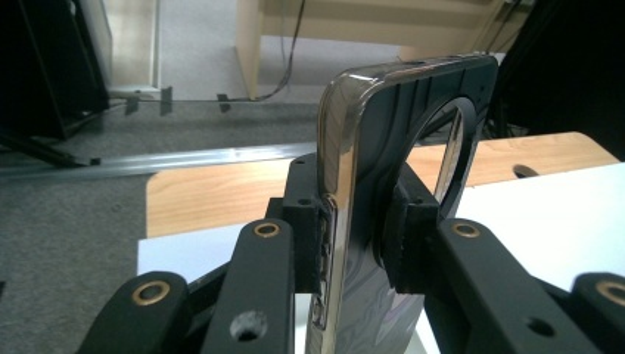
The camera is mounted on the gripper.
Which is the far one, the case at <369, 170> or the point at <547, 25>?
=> the point at <547, 25>
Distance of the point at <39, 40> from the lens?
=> roughly 104.4 cm
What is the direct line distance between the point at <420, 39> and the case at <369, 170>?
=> roughly 175.3 cm
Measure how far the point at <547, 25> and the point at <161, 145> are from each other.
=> roughly 162.0 cm
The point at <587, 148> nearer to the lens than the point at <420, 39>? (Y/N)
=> Y
